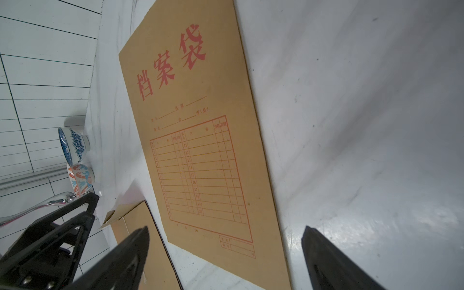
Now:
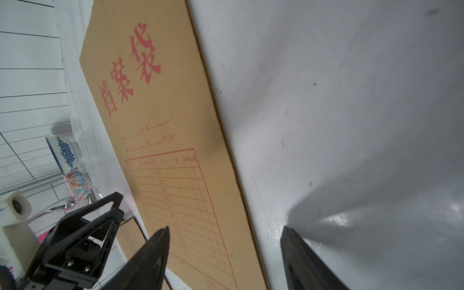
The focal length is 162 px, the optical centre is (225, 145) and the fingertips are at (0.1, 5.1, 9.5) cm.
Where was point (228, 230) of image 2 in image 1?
[248, 180]
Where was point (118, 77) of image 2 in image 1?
[161, 65]
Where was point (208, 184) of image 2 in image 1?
[234, 143]
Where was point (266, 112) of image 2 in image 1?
[285, 81]
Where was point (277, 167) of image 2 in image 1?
[292, 118]
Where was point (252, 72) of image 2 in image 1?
[277, 55]
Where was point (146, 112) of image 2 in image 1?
[184, 92]
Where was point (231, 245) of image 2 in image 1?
[249, 193]
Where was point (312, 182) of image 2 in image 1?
[315, 124]
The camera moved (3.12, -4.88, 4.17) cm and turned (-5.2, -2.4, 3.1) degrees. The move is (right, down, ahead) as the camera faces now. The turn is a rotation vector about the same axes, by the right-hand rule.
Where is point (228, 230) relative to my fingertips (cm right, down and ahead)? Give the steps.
In image 1: (248, 180)
Lens distortion: small
Without the rotation = (248, 180) rotated by (5.2, 2.4, -3.1) degrees = (256, 164)
Shift in y = 164 − 230 = -66 px
Pixels from centre = 164 − 145 = 19 px
Depth = (focal length × move down − pixels from centre × move ahead) / shift = (162 × (-4.88) − 19 × 4.17) / (-66) = (-790.56 − 79.23) / (-66) = -869.79 / (-66) = 13.2 cm
Right of the camera ≈ 0.2 cm
Down from the camera ≈ 6.5 cm
From the fingertips = (right, down, depth) − fingertips = (0.2, 6.5, 13.2) − (0.1, 5.1, 9.5) = (0.1, 1.4, 3.7) cm
Is that point where the fingertips would close? no
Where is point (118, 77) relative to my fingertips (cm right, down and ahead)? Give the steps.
In image 1: (161, 65)
Lens distortion: small
Without the rotation = (161, 65) rotated by (5.2, 2.4, -3.1) degrees = (161, 51)
Shift in x = 161 − 118 = 43 px
Pixels from centre = 161 − 225 = -64 px
Depth = (focal length × move right − pixels from centre × move ahead) / shift = (162 × 3.12 − (-64) × 4.17) / 43 = (505.44 − (-266.88)) / 43 = 772.32 / 43 = 18.0 cm
Right of the camera ≈ -11.8 cm
Down from the camera ≈ -7.0 cm
From the fingertips = (right, down, depth) − fingertips = (-11.8, -7.0, 18.0) − (0.1, 5.1, 9.5) = (-11.9, -12.1, 8.5) cm
Is that point where the fingertips would close? no
